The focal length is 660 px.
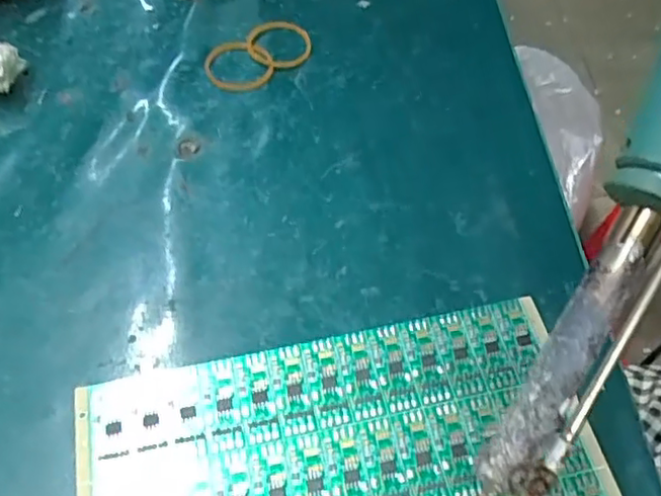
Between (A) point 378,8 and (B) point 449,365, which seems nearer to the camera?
(B) point 449,365

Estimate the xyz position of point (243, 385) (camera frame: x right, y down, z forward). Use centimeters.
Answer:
(-3.0, 4.7, 22.6)

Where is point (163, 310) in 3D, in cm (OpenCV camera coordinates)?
(-6.1, 2.3, 24.4)

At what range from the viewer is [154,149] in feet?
0.93

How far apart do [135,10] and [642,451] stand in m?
0.30

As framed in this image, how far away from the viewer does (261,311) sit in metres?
0.25

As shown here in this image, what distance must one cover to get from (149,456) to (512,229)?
0.529 feet

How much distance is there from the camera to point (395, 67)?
12.54 inches

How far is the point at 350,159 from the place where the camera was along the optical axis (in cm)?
28.6

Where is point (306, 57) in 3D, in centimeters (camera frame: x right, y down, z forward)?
(-1.2, -9.3, 32.2)

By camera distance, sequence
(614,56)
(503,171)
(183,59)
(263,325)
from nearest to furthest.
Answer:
(263,325) → (503,171) → (183,59) → (614,56)

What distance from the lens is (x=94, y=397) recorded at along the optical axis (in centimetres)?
22.3

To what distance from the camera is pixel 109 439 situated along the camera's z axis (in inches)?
8.48

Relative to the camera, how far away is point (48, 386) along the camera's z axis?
0.23 m

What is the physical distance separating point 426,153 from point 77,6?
194mm

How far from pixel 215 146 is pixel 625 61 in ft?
4.86

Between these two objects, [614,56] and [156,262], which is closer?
[156,262]

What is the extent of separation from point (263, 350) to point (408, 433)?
0.06 metres

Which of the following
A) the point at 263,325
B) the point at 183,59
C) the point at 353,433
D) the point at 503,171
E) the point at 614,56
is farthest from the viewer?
the point at 614,56

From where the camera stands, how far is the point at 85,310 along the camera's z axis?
0.24 metres

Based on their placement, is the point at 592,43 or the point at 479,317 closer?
the point at 479,317

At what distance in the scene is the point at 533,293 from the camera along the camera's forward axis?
251mm

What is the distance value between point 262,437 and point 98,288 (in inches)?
3.41
